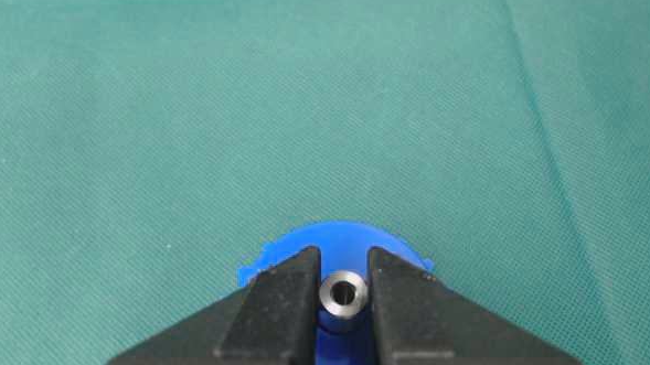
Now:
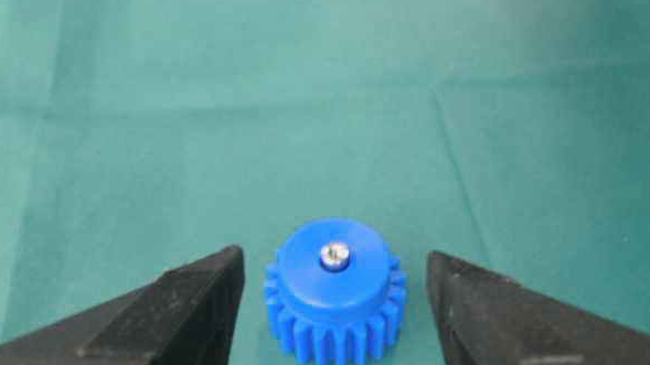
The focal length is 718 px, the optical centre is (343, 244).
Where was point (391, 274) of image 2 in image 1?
hidden
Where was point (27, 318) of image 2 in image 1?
out of view
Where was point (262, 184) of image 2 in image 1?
[227, 128]
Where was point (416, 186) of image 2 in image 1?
[471, 140]
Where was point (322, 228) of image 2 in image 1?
[321, 238]
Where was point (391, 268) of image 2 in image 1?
hidden
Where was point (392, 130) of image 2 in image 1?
[433, 43]
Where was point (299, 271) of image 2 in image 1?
hidden
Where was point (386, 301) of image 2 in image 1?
out of view
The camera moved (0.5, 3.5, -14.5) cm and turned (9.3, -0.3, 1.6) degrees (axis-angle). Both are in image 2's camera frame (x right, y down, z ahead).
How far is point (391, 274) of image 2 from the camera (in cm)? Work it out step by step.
Match in image 1: hidden, so can't triangulate
Estimated depth ≈ 32.5 cm
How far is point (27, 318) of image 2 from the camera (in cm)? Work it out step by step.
Match in image 1: out of view, so can't triangulate
Estimated depth ≈ 34.9 cm
